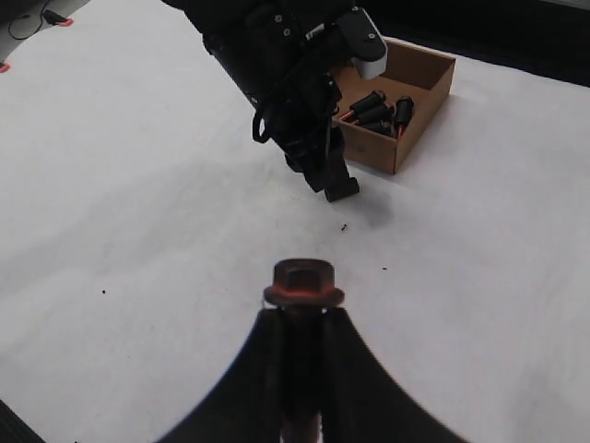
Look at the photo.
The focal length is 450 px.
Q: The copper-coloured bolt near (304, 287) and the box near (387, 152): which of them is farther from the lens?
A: The box is more distant.
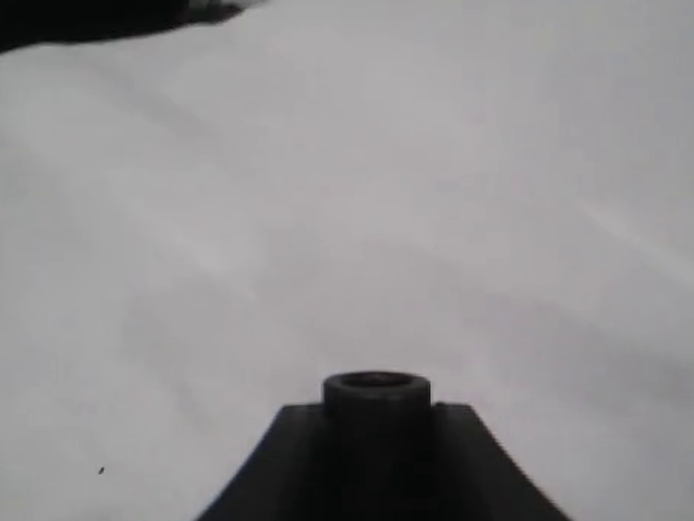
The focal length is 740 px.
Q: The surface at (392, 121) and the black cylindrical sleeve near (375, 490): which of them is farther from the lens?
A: The surface at (392, 121) is more distant.
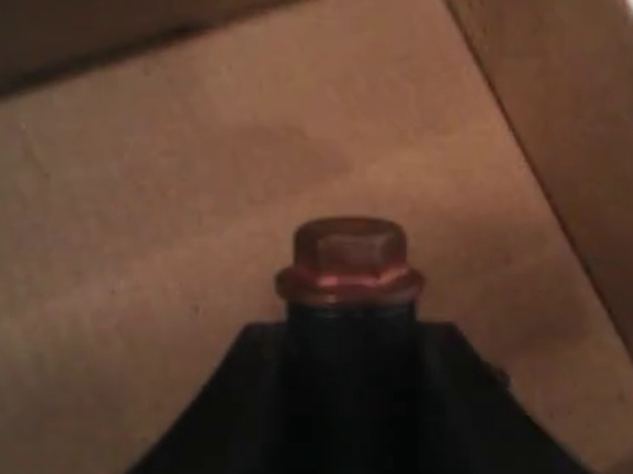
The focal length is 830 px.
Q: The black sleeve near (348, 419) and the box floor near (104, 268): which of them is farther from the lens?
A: The box floor is more distant.
